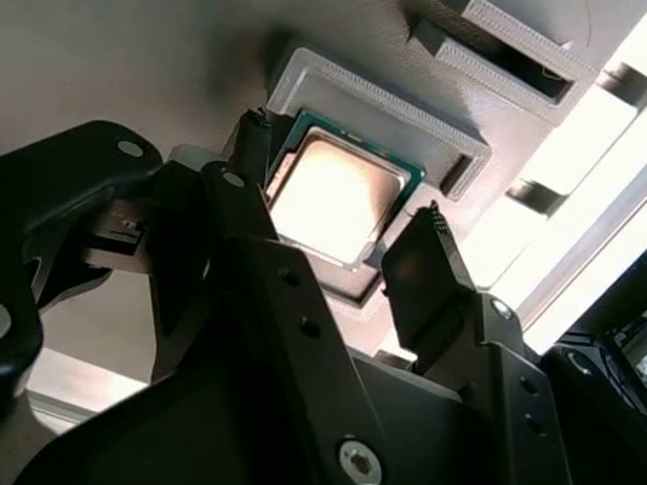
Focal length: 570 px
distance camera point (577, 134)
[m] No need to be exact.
Approximately 0.17 m
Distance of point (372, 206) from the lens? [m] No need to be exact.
Approximately 0.15 m
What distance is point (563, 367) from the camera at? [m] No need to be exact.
Approximately 0.11 m
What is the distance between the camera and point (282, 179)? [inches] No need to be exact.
Approximately 6 in
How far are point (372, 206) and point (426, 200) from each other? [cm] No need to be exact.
Approximately 2 cm
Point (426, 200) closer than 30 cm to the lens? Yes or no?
Yes
